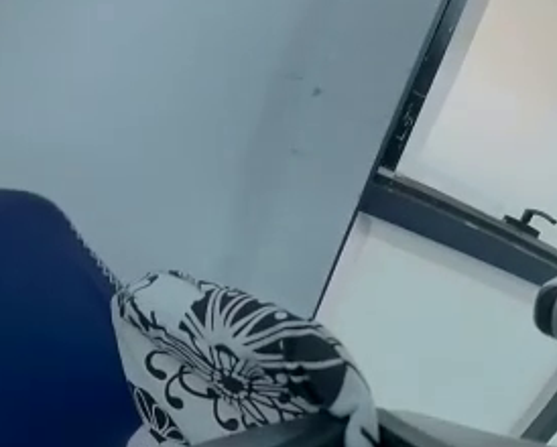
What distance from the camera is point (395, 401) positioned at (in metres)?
0.79

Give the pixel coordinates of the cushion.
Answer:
[220, 362]

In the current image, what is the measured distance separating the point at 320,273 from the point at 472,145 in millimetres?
533

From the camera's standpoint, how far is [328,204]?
1.163ft

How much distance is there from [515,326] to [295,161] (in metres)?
0.78

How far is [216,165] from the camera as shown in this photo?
39.0 centimetres

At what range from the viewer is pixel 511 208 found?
0.63 meters

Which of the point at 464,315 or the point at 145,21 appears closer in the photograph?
the point at 145,21

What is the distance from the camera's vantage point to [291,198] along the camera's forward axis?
0.37m

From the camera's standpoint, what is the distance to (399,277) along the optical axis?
2.284ft

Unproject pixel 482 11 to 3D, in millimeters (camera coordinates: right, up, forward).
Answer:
(442, 521, 547)

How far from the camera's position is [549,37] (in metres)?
0.51

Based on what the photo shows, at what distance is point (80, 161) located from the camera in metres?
0.43

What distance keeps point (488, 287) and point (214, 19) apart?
79.8cm

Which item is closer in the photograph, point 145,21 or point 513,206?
point 145,21

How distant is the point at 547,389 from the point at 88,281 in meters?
1.23

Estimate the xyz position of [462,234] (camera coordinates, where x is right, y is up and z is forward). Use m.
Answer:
(0.401, -0.019, 0.593)

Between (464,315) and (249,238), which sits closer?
(249,238)
